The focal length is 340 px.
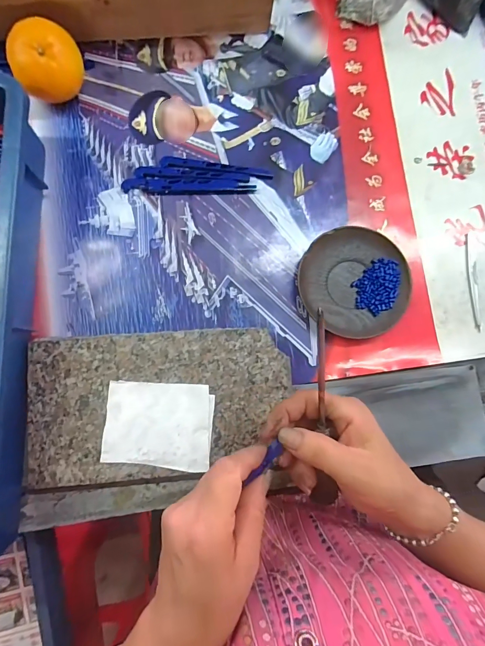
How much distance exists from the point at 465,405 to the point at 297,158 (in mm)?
318

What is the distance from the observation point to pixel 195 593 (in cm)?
19.7

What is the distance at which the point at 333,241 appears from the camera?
0.361 metres

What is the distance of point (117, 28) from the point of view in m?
0.368

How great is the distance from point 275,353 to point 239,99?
0.941ft

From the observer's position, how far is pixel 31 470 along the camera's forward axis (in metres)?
0.308

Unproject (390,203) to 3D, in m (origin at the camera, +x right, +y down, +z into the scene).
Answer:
(0.164, -0.132, 0.379)

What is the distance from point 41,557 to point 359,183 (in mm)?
579

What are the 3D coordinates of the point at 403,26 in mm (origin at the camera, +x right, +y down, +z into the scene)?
(188, -347, 399)

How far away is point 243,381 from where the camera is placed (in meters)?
0.328

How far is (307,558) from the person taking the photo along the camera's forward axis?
0.267 metres

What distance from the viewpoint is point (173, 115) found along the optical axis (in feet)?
1.225

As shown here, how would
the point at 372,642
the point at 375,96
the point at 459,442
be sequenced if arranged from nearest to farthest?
the point at 372,642 → the point at 459,442 → the point at 375,96

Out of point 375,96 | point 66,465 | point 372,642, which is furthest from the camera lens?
point 375,96

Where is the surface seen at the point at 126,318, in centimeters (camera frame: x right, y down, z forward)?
(-12.0, -0.5, 35.2)

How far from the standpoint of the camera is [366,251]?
14.34 inches

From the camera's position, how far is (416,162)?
15.25 inches

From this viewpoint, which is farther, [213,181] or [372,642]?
[213,181]

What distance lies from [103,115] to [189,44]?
0.421ft

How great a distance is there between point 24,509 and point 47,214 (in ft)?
0.967

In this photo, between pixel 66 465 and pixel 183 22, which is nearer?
pixel 66 465

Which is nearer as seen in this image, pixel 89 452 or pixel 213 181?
pixel 89 452

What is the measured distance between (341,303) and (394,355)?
7.8 cm
